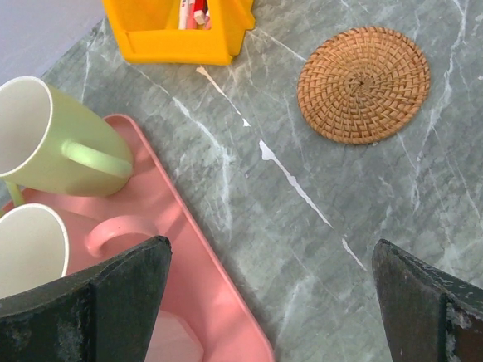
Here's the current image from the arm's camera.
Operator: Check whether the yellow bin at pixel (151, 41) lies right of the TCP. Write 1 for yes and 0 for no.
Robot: 0
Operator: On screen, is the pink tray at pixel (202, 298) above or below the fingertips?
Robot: below
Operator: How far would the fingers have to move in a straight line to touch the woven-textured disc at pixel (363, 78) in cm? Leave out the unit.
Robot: 20.1
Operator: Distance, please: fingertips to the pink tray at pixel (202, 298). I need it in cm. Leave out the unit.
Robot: 16.7
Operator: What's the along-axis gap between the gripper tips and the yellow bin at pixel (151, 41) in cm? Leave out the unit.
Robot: 24.1
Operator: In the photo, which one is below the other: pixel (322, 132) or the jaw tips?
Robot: the jaw tips
